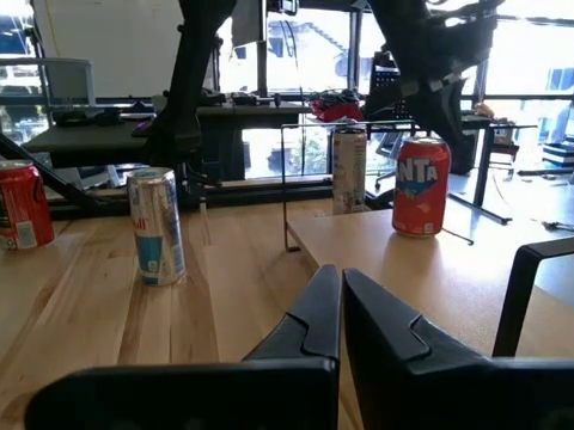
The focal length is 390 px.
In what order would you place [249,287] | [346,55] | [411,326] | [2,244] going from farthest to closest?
[346,55], [2,244], [249,287], [411,326]

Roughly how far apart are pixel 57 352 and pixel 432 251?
0.407 metres

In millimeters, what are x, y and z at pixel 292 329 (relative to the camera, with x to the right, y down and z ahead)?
(1, 20, 68)

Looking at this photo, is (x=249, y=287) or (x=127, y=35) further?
(x=127, y=35)

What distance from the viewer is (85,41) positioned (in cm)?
313.0

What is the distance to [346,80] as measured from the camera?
358.6cm

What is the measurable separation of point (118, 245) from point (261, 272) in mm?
235

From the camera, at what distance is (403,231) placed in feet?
1.607

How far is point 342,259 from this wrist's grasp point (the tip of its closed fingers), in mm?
343

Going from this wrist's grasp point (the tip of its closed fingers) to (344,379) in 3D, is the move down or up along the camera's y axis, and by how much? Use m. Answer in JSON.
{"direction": "down", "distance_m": 0.121}

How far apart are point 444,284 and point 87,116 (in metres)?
1.372

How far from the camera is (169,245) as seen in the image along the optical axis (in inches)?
18.39

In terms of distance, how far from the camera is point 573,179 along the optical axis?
12.705 feet

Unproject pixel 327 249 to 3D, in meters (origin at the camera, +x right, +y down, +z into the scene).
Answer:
(0.050, 0.042, 0.471)

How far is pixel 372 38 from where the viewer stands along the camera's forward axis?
3484 millimetres

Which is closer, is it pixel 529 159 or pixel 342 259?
pixel 342 259

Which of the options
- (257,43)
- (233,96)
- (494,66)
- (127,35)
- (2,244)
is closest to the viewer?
(2,244)

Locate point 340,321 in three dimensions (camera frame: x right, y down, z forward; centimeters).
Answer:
(1.0, 2.0, 7.3)

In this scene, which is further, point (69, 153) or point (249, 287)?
point (69, 153)

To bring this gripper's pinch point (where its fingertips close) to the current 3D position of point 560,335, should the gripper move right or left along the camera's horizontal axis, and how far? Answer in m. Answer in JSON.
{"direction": "right", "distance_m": 0.210}

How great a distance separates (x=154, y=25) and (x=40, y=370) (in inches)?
132.55

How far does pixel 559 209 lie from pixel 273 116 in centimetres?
313.6

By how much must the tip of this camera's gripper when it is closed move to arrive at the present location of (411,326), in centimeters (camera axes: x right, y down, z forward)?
(0.4, 0.1, -4.0)

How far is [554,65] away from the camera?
432.0cm

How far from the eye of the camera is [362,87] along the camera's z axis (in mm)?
3609

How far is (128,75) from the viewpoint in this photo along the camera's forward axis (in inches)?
128.20

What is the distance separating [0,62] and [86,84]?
38.9cm
